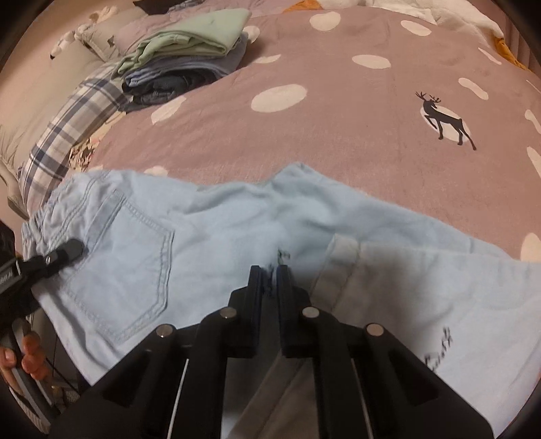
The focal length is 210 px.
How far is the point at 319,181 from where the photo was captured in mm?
108

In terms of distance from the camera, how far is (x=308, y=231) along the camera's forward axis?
0.11 metres

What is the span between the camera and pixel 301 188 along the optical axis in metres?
0.11

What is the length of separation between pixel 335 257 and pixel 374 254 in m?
0.02

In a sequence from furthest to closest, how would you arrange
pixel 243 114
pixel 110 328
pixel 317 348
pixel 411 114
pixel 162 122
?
1. pixel 162 122
2. pixel 243 114
3. pixel 411 114
4. pixel 110 328
5. pixel 317 348

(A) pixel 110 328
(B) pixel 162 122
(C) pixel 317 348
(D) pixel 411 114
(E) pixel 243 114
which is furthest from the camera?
(B) pixel 162 122

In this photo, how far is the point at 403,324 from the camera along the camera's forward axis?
0.08 m

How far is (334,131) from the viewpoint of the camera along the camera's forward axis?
0.546 feet

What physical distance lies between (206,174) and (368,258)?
0.476ft

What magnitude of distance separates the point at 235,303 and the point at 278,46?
0.46m

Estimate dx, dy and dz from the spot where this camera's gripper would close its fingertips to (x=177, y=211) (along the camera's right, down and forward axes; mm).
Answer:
(-66, -42, 4)

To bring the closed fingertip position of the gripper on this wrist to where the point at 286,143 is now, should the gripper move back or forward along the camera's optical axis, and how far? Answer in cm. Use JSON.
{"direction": "forward", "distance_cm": 4.2}

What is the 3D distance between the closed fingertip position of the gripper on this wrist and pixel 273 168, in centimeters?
8.3

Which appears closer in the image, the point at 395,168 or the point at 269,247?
the point at 269,247

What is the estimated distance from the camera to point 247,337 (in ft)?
0.21

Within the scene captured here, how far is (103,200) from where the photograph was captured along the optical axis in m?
0.15

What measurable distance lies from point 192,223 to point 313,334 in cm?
9.9

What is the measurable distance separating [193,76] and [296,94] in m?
0.21

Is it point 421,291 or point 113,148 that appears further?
point 113,148

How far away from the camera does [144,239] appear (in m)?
0.13

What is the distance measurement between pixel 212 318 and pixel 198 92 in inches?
13.50

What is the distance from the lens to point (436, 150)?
0.436ft

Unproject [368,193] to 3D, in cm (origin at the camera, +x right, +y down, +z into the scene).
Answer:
(6.6, -1.8, 12.9)

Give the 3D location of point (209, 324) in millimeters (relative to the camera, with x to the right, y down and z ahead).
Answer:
(-22, 38, 66)

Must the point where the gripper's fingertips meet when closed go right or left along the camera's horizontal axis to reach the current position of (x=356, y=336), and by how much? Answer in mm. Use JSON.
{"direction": "right", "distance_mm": 31}

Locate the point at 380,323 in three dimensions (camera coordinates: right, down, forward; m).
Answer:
(0.053, 0.050, 0.081)

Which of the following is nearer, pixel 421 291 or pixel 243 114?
pixel 421 291
